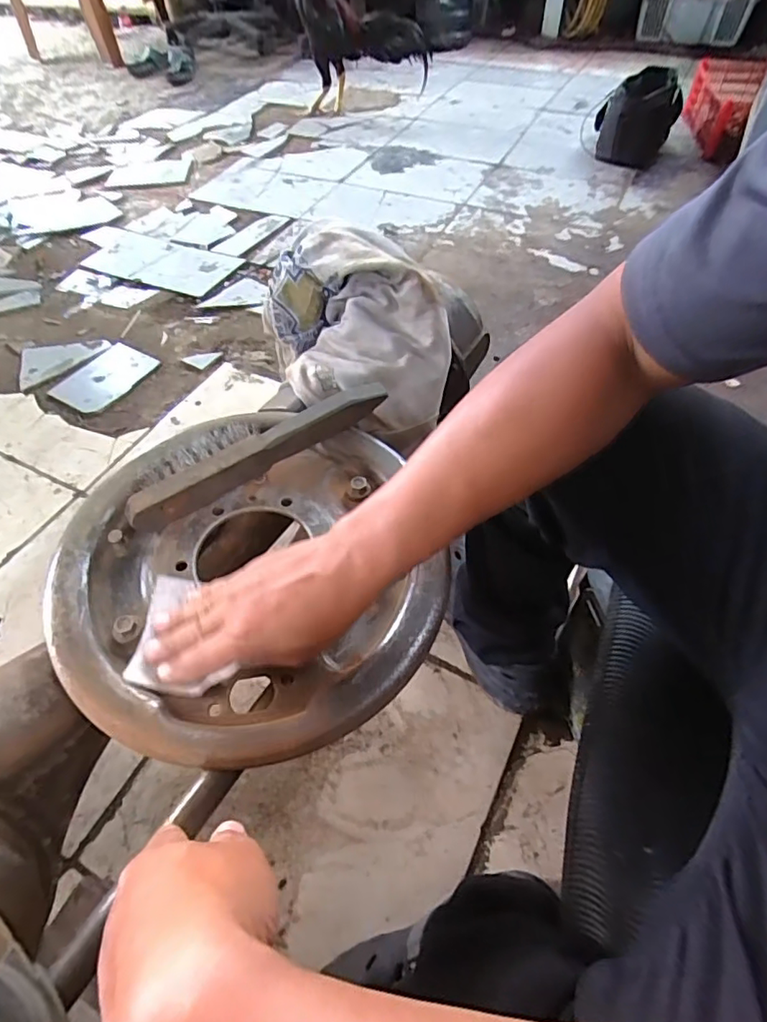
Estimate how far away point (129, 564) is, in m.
0.39
